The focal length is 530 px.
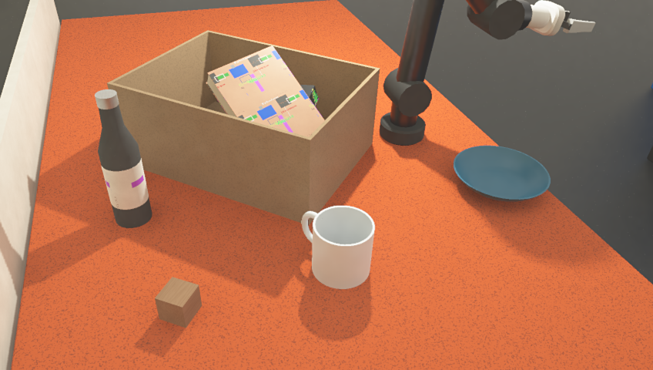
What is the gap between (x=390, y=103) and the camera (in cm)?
128.0

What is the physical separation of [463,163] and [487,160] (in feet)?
0.19

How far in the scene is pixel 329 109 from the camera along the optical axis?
1124 mm

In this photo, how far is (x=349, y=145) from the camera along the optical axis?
0.99 meters

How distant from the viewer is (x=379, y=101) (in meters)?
1.29

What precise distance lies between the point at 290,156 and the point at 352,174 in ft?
0.73

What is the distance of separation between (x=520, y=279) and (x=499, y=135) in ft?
6.06

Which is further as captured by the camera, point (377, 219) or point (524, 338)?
point (377, 219)

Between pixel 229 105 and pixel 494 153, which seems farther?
pixel 494 153

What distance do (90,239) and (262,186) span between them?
28.9 centimetres

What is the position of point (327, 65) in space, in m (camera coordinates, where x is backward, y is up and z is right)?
(-1.070, 0.240, 0.002)

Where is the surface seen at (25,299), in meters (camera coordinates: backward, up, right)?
(-0.759, -0.162, -0.427)

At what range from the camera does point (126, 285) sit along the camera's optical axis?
2.580 ft

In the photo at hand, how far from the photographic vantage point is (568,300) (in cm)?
79.3

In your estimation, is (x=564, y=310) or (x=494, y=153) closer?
(x=564, y=310)

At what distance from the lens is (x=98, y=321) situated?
73.2 centimetres

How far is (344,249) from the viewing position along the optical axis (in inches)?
29.45

